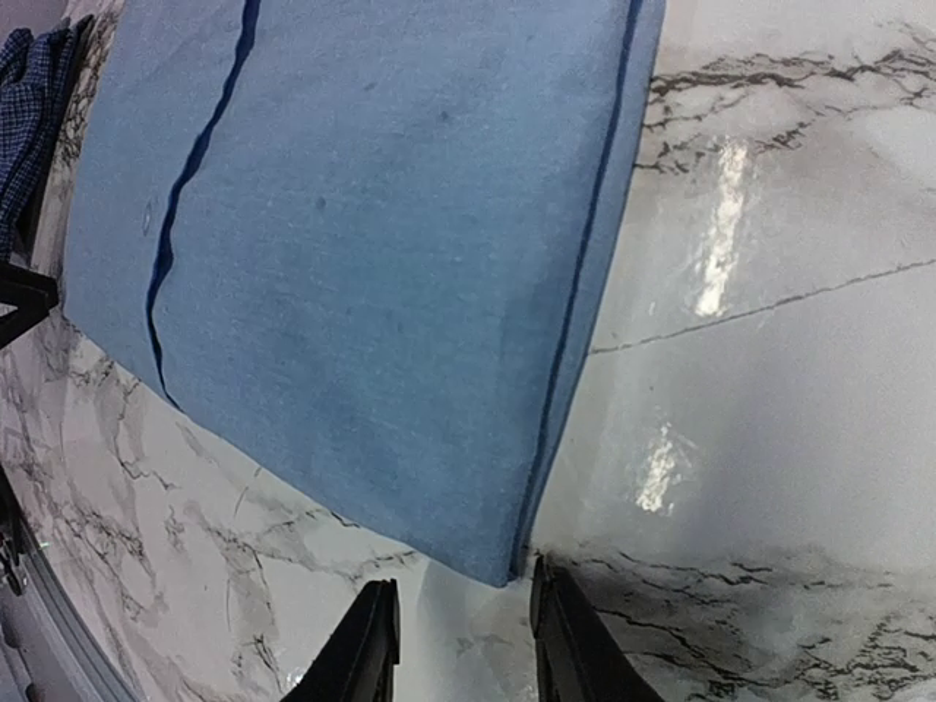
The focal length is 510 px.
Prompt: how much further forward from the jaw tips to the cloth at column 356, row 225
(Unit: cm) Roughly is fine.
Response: 5 centimetres

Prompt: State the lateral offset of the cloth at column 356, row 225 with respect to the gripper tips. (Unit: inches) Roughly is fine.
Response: 1 inch left

